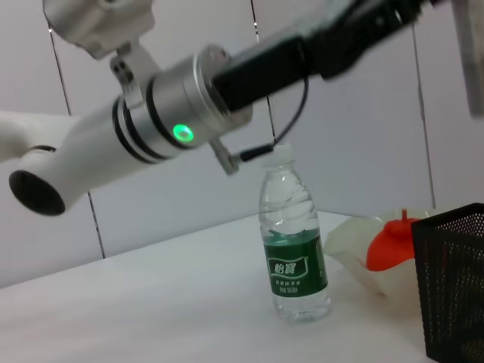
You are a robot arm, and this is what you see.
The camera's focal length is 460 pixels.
Prompt: Could you tell me the width of the bottle at pixel x=294, y=250? I need it in inches. Tell me briefly.
Response: From the image, the width of the bottle at pixel x=294, y=250 is estimated at 2 inches.

Prompt: how long the bottle at pixel x=294, y=250 in real life
I need it in inches. Tell me briefly.
Response: Taking its longest dimension, the bottle at pixel x=294, y=250 measures about 6 inches.

Prompt: How far away does the bottle at pixel x=294, y=250 sit from the point where this was shot? I need it in inches. Tell me briefly.
Response: The distance from the camera to the bottle at pixel x=294, y=250 is 17 inches.

